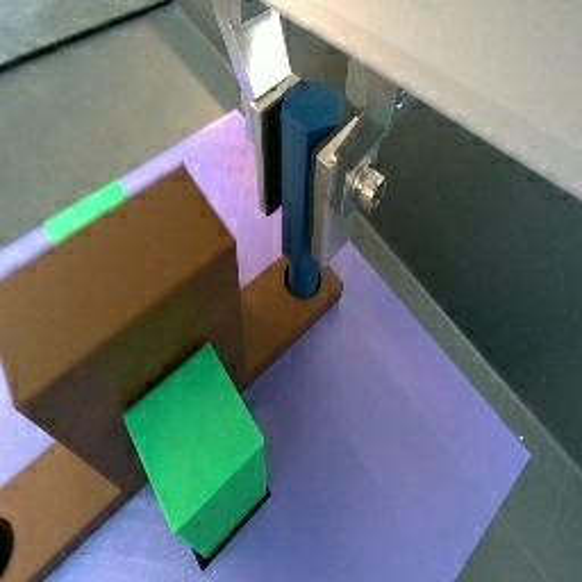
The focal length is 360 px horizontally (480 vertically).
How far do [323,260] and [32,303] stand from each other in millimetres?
97

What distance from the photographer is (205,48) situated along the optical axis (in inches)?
14.83

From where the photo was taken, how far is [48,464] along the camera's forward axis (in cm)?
13.9

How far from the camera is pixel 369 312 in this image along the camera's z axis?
18.4 centimetres

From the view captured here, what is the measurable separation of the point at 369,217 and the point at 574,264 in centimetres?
13.1

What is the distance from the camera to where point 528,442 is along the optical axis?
0.701 feet

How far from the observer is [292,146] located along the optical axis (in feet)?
0.421

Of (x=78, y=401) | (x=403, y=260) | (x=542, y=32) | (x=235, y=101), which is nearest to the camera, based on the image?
(x=542, y=32)

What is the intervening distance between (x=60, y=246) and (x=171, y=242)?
30 millimetres

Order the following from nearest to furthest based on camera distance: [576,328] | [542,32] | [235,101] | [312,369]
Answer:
[542,32] < [312,369] < [576,328] < [235,101]

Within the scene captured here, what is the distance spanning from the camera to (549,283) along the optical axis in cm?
19.8

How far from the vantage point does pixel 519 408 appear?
8.76 inches

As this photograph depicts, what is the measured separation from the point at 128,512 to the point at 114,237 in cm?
9.0

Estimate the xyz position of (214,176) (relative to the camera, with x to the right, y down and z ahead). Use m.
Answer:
(-0.043, -0.054, 0.221)

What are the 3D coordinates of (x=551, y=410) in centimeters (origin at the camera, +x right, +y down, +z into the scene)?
(16.1, 5.4, 21.2)

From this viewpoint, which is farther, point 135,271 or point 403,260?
point 403,260

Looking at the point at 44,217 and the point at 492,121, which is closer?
the point at 492,121

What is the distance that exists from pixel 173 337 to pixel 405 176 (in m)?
0.199

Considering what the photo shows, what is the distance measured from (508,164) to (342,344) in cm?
12.5

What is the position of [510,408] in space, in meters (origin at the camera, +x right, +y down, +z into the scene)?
(0.143, 0.056, 0.222)

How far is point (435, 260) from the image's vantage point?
246 millimetres

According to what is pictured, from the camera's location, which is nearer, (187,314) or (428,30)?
(428,30)

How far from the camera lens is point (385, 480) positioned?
0.492ft
